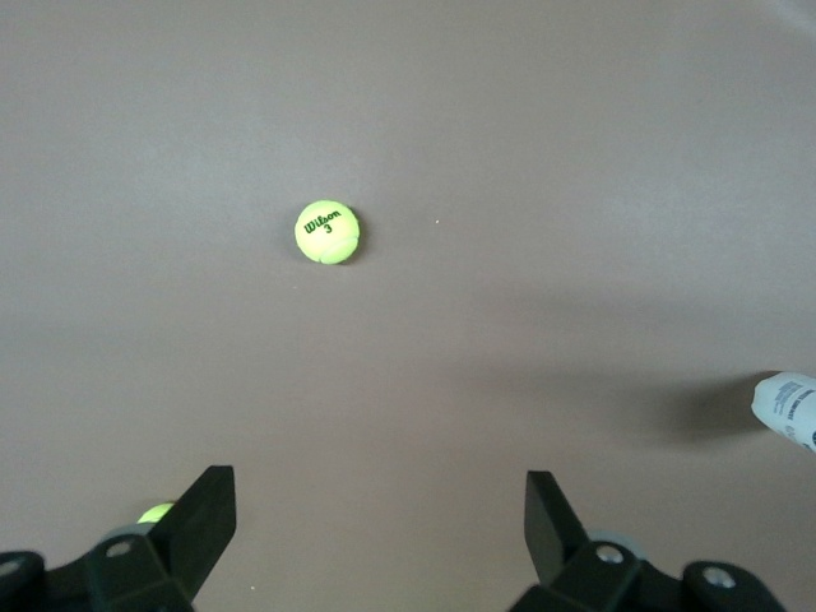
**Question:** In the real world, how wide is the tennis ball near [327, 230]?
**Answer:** 0.067m

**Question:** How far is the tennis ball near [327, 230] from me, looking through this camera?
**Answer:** 0.513m

